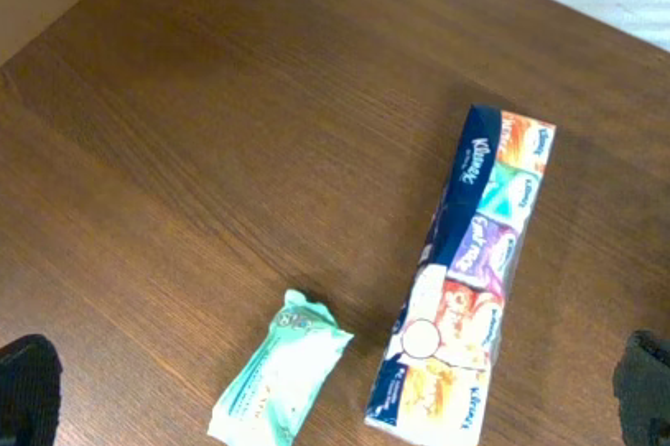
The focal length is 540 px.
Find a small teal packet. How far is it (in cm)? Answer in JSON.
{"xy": [264, 405], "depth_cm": 36.1}
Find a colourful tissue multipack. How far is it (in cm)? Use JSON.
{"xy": [435, 369], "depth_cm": 35.6}
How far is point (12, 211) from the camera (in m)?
0.482
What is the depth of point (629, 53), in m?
0.553
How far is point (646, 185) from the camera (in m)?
0.483
